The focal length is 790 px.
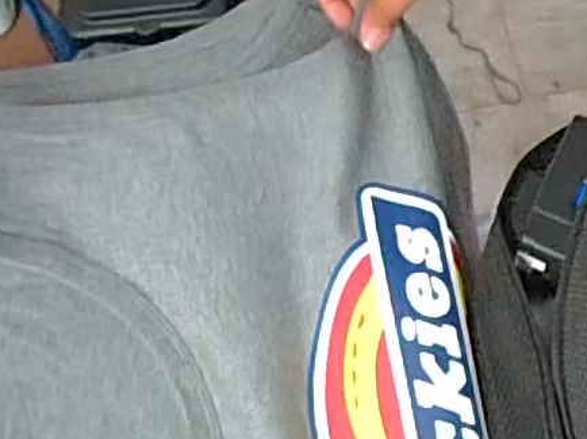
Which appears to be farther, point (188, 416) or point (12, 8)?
point (12, 8)

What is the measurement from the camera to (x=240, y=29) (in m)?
0.477

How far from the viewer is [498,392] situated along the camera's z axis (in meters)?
0.394

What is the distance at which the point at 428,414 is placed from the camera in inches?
15.03

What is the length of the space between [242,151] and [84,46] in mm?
152

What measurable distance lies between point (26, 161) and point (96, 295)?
0.082 metres

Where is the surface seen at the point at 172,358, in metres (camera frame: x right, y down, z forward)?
(-0.059, 0.070, 0.422)

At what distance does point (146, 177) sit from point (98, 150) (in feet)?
0.106

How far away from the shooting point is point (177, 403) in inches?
16.36

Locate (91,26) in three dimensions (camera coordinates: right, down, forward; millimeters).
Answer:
(-126, -124, 523)

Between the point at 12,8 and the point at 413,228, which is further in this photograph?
the point at 12,8

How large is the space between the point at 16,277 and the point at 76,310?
1.37 inches

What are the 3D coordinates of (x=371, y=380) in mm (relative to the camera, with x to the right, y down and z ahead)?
(40, 80, 401)

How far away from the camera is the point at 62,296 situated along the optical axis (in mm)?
433

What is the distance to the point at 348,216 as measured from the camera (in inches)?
16.84

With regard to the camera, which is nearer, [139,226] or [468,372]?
[468,372]

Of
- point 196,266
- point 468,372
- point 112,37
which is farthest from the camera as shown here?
point 112,37

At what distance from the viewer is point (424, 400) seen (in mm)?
384

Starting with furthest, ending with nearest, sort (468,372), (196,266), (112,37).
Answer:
(112,37), (196,266), (468,372)

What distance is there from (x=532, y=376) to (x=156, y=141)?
0.778 ft

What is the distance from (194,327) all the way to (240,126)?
113 millimetres

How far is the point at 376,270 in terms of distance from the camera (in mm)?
410

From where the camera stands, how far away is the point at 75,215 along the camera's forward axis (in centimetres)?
44.4
